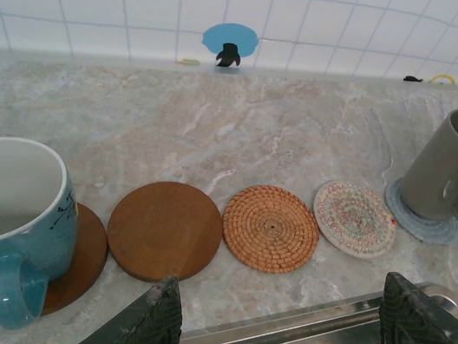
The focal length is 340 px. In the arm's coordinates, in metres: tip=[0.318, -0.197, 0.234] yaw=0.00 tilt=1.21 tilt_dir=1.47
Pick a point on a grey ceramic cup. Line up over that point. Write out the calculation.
Grey ceramic cup: pixel (440, 193)
Where the gripper would land: below the image
Error right in the image ≈ 0.231 m
Error up in the image ≈ 0.198 m
Image right, in the arm's axes = (cos(yaw), sin(yaw)) = (cos(0.00), sin(0.00)) = (1.000, 0.000)
Image up, in the arm's axes = (-sin(yaw), cos(yaw)) = (0.000, 1.000)
Move = error right * image right + error up * image up = 0.231 * (1.000, 0.000) + 0.198 * (0.000, 1.000) = (0.231, 0.198) m
Goal = tip + move = (0.318, -0.197) + (0.231, 0.198) = (0.549, 0.001) m
Length of the move = sqrt(0.231^2 + 0.198^2) = 0.304 m
Already lined up (within 0.02 m)? 0.304 >= 0.02, so no
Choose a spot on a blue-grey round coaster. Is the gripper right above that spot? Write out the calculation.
Blue-grey round coaster: pixel (435, 232)
Where the gripper would land: below the image
Error right in the image ≈ 0.262 m
Error up in the image ≈ 0.188 m
Image right, in the arm's axes = (cos(yaw), sin(yaw)) = (cos(0.00), sin(0.00)) = (1.000, 0.000)
Image up, in the arm's axes = (-sin(yaw), cos(yaw)) = (0.000, 1.000)
Move = error right * image right + error up * image up = 0.262 * (1.000, 0.000) + 0.188 * (0.000, 1.000) = (0.262, 0.188) m
Goal = tip + move = (0.318, -0.197) + (0.262, 0.188) = (0.580, -0.009) m
Length of the move = sqrt(0.262^2 + 0.188^2) = 0.322 m
Lined up (within 0.02 m)? 0.322 >= 0.02, so no
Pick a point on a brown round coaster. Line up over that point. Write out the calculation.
Brown round coaster: pixel (165, 226)
Where the gripper would land: below the image
Error right in the image ≈ -0.058 m
Error up in the image ≈ 0.143 m
Image right, in the arm's axes = (cos(yaw), sin(yaw)) = (cos(0.00), sin(0.00)) = (1.000, 0.000)
Image up, in the arm's axes = (-sin(yaw), cos(yaw)) = (0.000, 1.000)
Move = error right * image right + error up * image up = -0.058 * (1.000, 0.000) + 0.143 * (0.000, 1.000) = (-0.058, 0.143) m
Goal = tip + move = (0.318, -0.197) + (-0.058, 0.143) = (0.260, -0.054) m
Length of the move = sqrt((-0.058)^2 + 0.143^2) = 0.154 m
Already lined up (within 0.02 m)? 0.154 >= 0.02, so no
